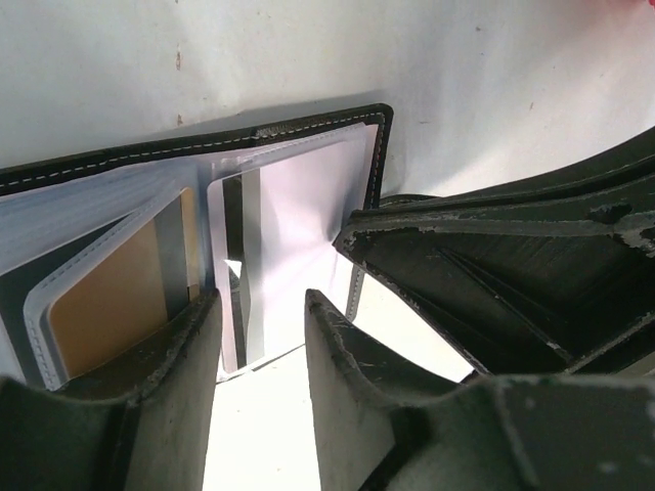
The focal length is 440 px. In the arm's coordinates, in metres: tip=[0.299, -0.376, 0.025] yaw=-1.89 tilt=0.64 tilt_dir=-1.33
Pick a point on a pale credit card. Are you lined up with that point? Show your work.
Pale credit card: at (294, 220)
Where the gripper would land if lowered vertically: (252, 291)
Offset right in the image ~ 0.018 m
Offset up in the image ~ 0.022 m
Image right, in the arm's axes = (cos(yaw), sin(yaw)) = (cos(-1.89), sin(-1.89)) = (-0.314, -0.949)
Image up, in the arm's axes = (-sin(yaw), cos(yaw)) = (0.949, -0.314)
Move = offset right * image right + offset up * image up = 0.018 * (-0.314, -0.949) + 0.022 * (0.949, -0.314) = (0.015, -0.024) m
Target = tip + move = (0.299, -0.376) + (0.015, -0.024) = (0.314, -0.400) m
Distance to move = sqrt(0.015**2 + (-0.024)**2) = 0.028 m
Lined up (within 0.02 m)? 0.028 >= 0.02, so no
